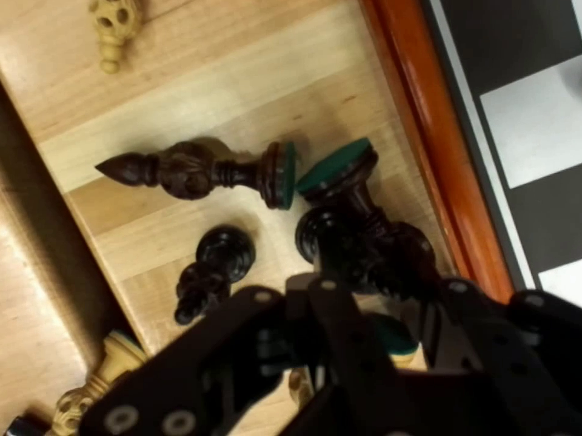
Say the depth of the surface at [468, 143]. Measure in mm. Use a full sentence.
The distance from the camera to the surface at [468, 143] is 177 millimetres.
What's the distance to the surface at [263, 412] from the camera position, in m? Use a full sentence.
From the lens, the surface at [263, 412] is about 0.241 metres away.
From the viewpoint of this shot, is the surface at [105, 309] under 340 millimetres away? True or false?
True
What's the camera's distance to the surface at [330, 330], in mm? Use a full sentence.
Looking through the camera, the surface at [330, 330] is about 98 millimetres away.
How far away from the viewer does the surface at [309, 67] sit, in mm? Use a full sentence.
The estimated depth of the surface at [309, 67] from the camera is 195 millimetres.
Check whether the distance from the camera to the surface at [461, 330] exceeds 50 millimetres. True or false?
True
